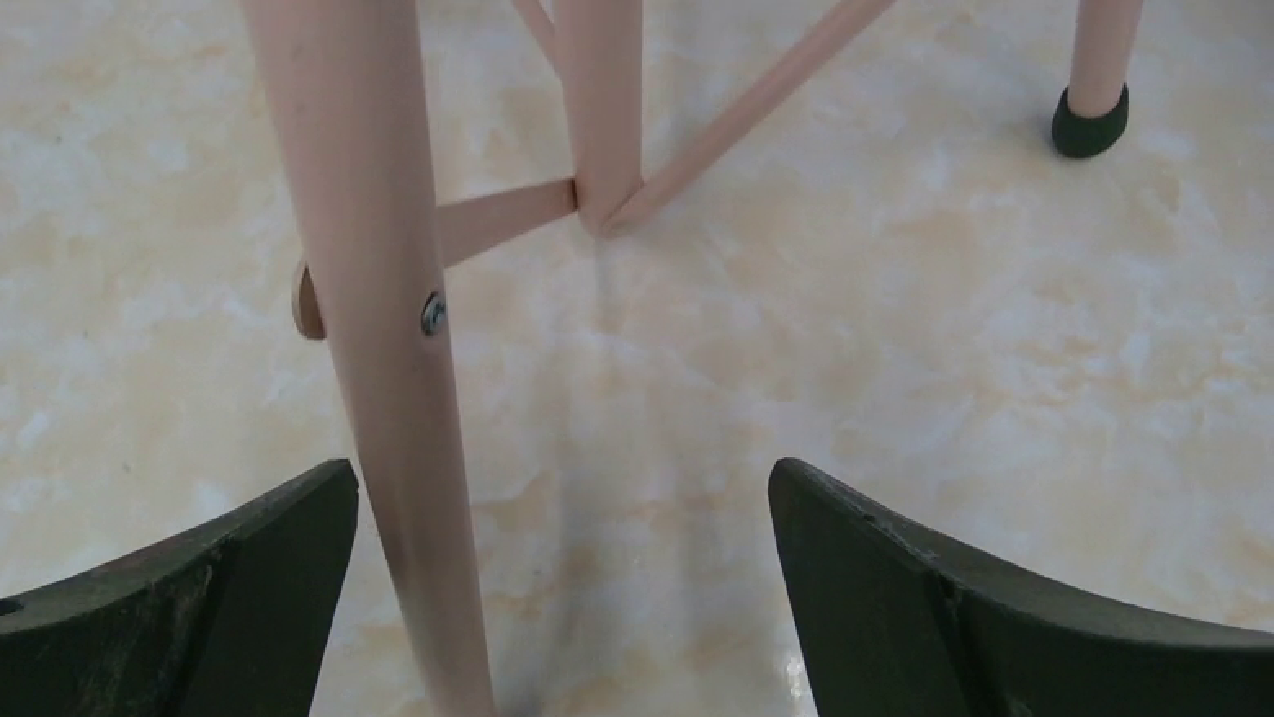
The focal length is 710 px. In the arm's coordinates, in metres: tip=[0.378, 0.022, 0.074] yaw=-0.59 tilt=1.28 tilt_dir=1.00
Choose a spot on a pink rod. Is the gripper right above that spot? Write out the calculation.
Pink rod: at (334, 31)
Spot straight below the gripper: (563, 477)
Error right in the image ≈ -0.007 m
Error up in the image ≈ 0.005 m
Image right, in the arm's axes = (cos(yaw), sin(yaw)) = (cos(-0.59), sin(-0.59)) = (0.831, -0.556)
Image up, in the arm's axes = (-sin(yaw), cos(yaw)) = (0.556, 0.831)
Move = error right × image right + error up × image up = -0.007 × (0.831, -0.556) + 0.005 × (0.556, 0.831) = (-0.003, 0.008) m
Target = tip + move = (0.378, 0.022) + (-0.003, 0.008) = (0.375, 0.030) m
Length of the move = √((-0.003)² + 0.008²) = 0.009 m
Lined up (within 0.02 m)? 0.009 < 0.02, so yes
